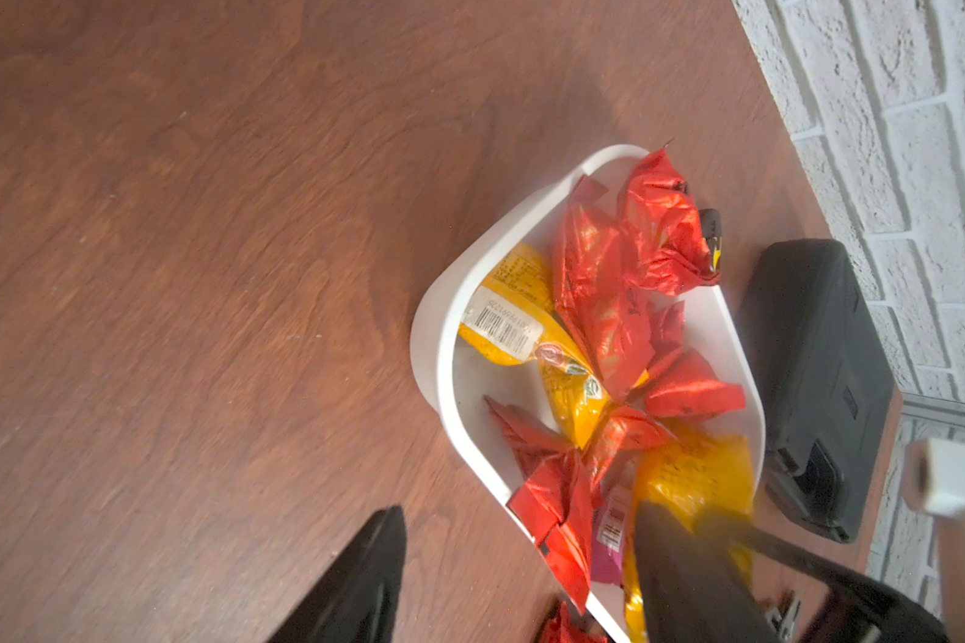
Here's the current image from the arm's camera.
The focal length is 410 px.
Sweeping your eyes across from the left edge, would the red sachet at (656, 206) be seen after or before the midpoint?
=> after
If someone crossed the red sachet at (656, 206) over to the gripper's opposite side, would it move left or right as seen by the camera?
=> left
